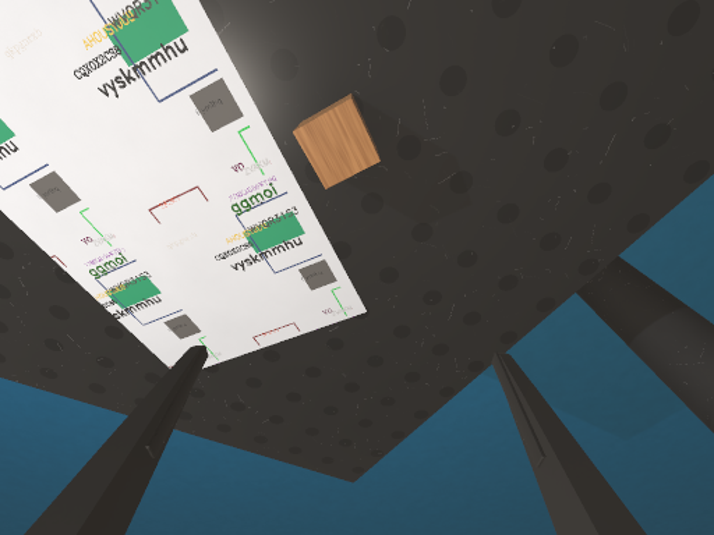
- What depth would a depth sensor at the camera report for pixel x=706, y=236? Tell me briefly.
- It's about 117.1 centimetres away.
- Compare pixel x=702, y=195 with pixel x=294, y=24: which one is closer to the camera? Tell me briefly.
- Pretty sure it's pixel x=294, y=24.
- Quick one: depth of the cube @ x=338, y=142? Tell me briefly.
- Roughly 18.6 centimetres from the viewpoint.
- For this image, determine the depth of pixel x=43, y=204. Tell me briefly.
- That's 24.1 centimetres.
